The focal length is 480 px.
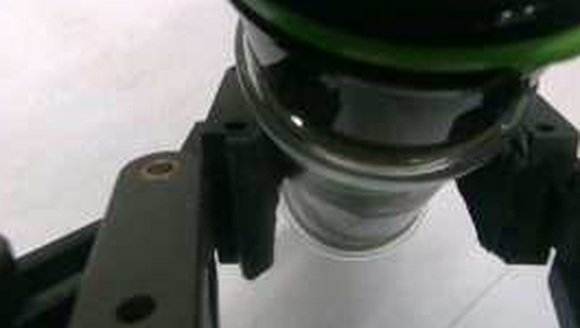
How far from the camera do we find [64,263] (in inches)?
2.97

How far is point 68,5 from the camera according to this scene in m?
0.204

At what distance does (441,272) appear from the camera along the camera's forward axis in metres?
0.163

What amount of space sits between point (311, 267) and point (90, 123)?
99 mm

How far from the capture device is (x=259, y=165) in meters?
0.082

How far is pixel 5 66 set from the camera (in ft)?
0.636

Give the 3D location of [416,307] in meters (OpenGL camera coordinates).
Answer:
(0.043, -0.048, -0.159)

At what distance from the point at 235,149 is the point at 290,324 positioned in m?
0.095

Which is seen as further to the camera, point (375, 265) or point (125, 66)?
point (125, 66)

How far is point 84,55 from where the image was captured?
195 mm

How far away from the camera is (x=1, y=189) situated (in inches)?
6.96

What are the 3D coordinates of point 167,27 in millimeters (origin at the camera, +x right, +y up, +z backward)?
(-50, 57, -200)

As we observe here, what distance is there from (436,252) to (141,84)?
12.9 centimetres

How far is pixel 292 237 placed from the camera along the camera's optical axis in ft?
0.550

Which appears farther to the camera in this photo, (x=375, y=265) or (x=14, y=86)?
(x=14, y=86)

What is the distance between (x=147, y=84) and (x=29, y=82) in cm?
4.5

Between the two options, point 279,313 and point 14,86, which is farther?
point 14,86
